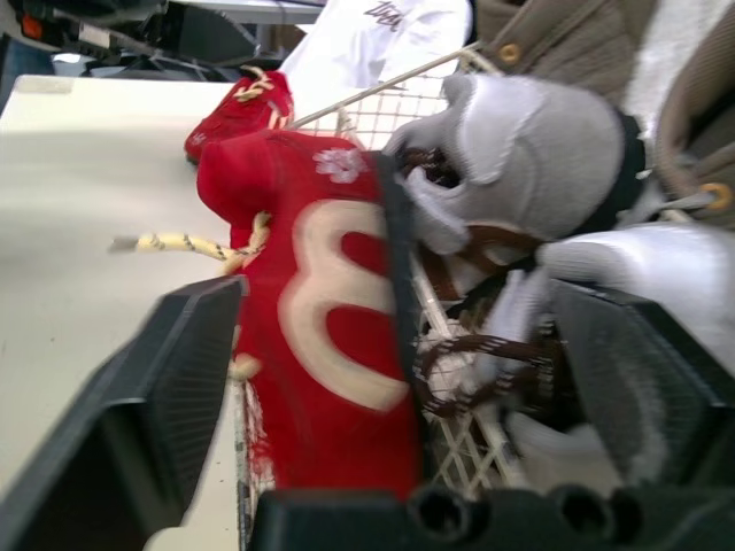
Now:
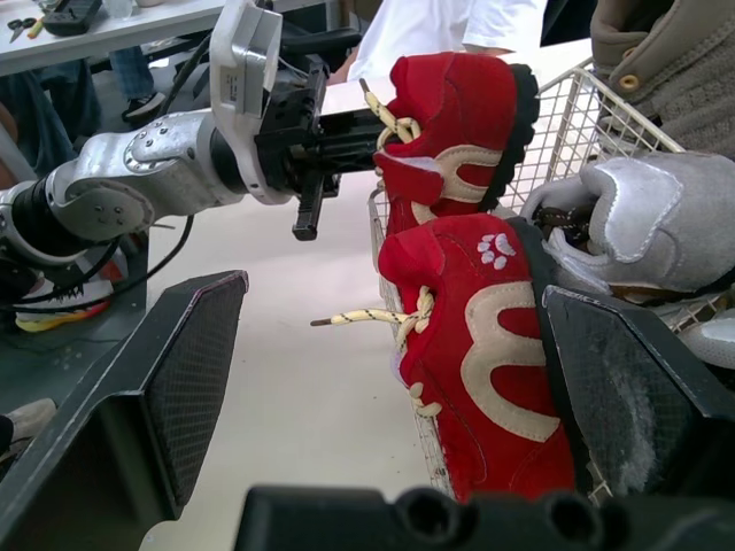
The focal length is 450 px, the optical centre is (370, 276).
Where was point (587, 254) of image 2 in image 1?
[444, 187]
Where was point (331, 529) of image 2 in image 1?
on the gripper
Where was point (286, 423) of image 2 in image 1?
hidden
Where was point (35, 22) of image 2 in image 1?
out of view
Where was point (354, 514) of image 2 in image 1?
on the gripper
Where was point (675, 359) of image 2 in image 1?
on the gripper
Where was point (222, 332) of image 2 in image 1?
on the gripper
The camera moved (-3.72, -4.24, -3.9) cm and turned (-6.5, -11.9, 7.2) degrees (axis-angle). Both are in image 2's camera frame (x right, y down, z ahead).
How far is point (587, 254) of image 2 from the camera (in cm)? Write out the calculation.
Match in image 1: (444, 187)
Lens distortion: small
Corrected for the turn = (444, 187) rotated by (6.5, 11.9, -7.2) degrees = (532, 110)
Disparity in y = 110 - 254 = -144 px
Pixels from centre = 110 - 276 = -166 px
Depth = (focal length · move down - pixels from centre · move ahead) / disparity = (450 · (-4.24) - (-166) · (-3.9)) / (-144) = (-1908 - 647.4) / (-144) = -2555.4 / (-144) = 17.7 cm
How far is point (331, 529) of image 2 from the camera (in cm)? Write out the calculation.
Match in image 1: it moves with the camera, so can't triangulate
Depth by eye ≈ 4.3 cm
